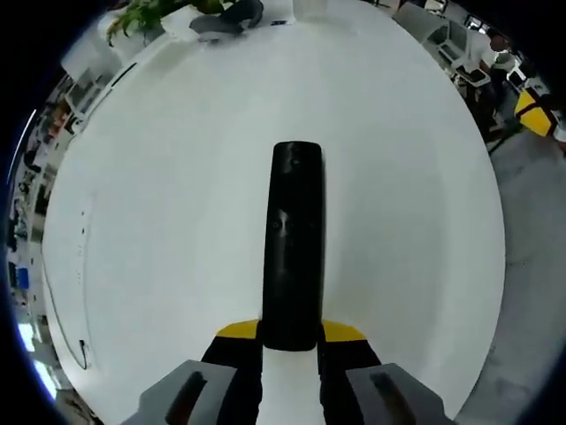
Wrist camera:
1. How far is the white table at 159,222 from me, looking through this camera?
5.8 inches
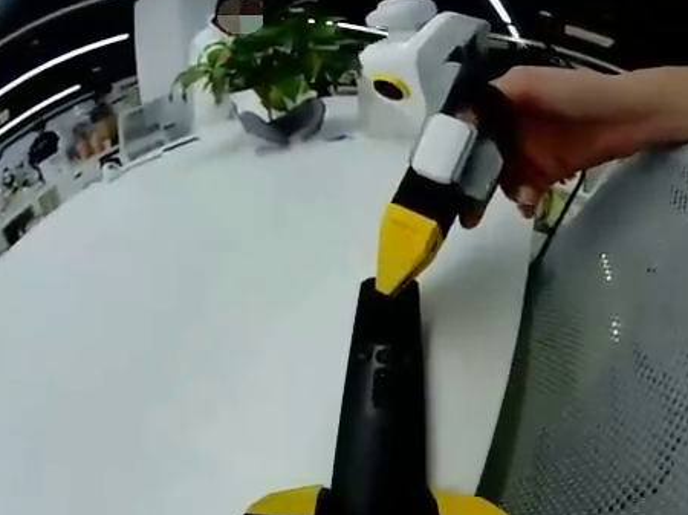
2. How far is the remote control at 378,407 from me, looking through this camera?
4.5 inches
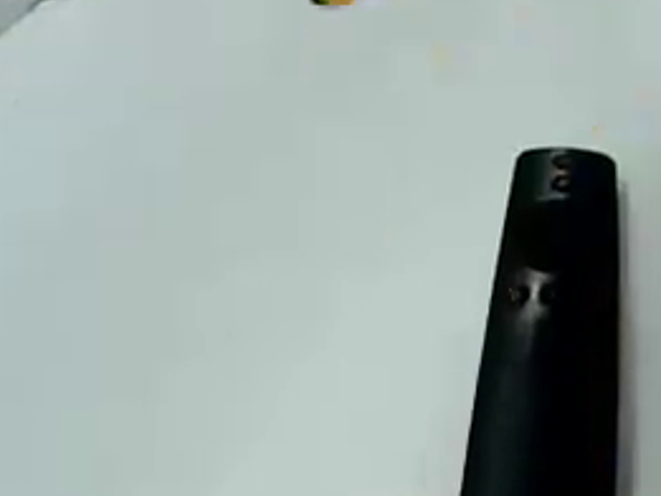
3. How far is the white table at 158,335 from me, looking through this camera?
8.0 inches
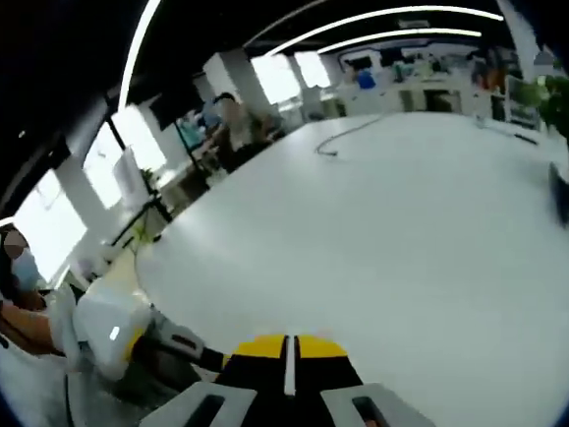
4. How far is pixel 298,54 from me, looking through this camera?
158.0 inches
